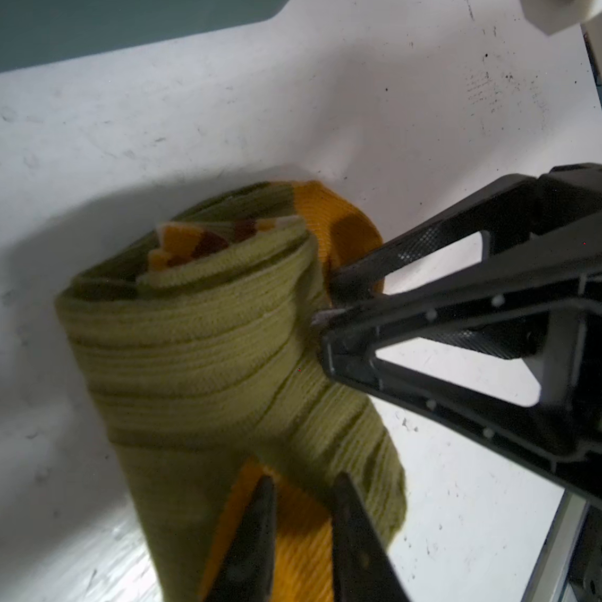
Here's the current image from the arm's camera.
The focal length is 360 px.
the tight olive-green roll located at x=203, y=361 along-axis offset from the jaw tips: 1.3 cm.
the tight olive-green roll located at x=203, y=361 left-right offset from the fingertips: Left: 2.5 cm.
